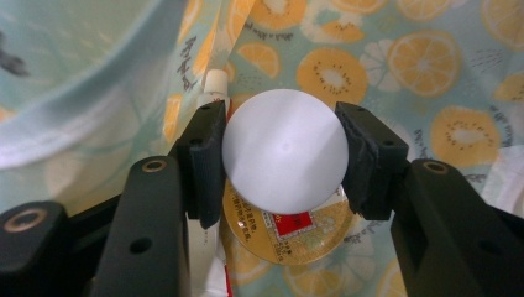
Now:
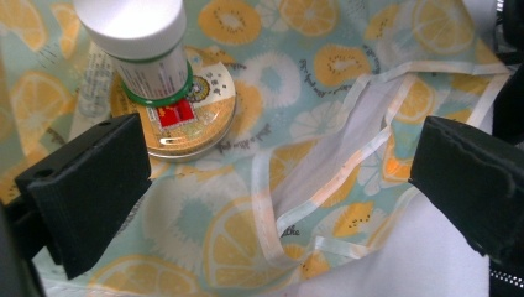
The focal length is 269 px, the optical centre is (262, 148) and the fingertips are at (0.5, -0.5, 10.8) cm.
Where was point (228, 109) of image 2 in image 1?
[347, 213]
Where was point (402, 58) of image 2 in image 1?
out of view
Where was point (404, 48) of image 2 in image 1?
out of view
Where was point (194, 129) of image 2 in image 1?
[313, 238]
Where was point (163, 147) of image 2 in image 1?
[283, 261]
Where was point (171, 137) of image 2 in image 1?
[289, 248]
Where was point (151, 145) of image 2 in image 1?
[270, 258]
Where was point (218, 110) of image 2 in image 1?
[337, 215]
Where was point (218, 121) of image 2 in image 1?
[338, 229]
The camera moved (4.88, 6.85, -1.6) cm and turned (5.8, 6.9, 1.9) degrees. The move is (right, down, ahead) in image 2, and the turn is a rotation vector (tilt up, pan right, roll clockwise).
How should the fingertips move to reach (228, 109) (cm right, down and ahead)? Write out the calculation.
Same point in image 1: (347, 213)
Lens distortion: small
With the camera's turn undone = (347, 213) rotated by (-5.8, -6.9, -1.9) degrees = (317, 238)
Shift in y = 238 - 109 = 129 px
Pixels from centre = 238 - 148 = 90 px
Depth = (focal length * move down - pixels from centre * move ahead) / shift = (269 * 6.85 - 90 * (-1.6)) / 129 = (1842.65 - (-144)) / 129 = 1986.65 / 129 = 15.4 cm
Right of the camera = (x - centre x) * depth / focal length = (228 - 262) * 15.4 / 269 = -1.9 cm
Down from the camera = (y - centre y) * depth / focal length = (109 - 148) * 15.4 / 269 = -2.2 cm
From the fingertips = (right, down, depth) - fingertips = (-1.9, -2.2, 15.4) - (0.5, -0.5, 10.8) = (-2.4, -1.7, 4.6) cm
Would closing now pinch that exact spot? no
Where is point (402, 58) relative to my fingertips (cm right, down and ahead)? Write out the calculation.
Same point in image 1: out of view, so can't triangulate
Estimated depth: about 20.2 cm
Right of the camera = (x - centre x) * depth / focal length = (402 - 262) * 20.2 / 269 = 10.5 cm
Down from the camera = (y - centre y) * depth / focal length = (58 - 148) * 20.2 / 269 = -6.8 cm
From the fingertips = (right, down, depth) - fingertips = (10.5, -6.8, 20.2) - (0.5, -0.5, 10.8) = (10.0, -6.3, 9.4) cm
Would closing now pinch that exact spot? no
